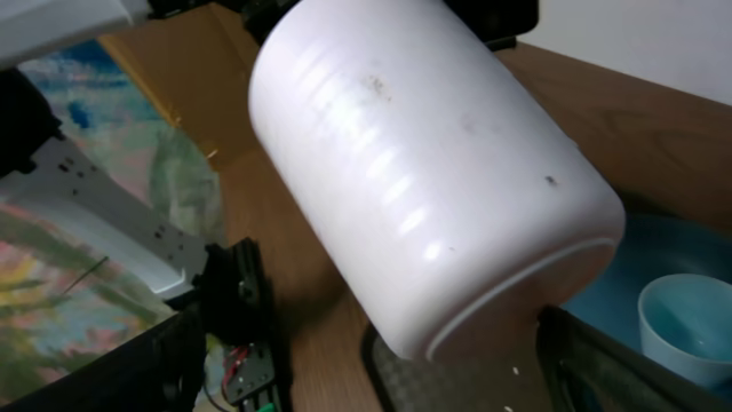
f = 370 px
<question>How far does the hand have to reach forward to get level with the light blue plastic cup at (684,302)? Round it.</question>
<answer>approximately 0.18 m</answer>
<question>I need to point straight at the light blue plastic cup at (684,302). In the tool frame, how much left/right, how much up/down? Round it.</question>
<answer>right 0.28 m and down 0.14 m</answer>
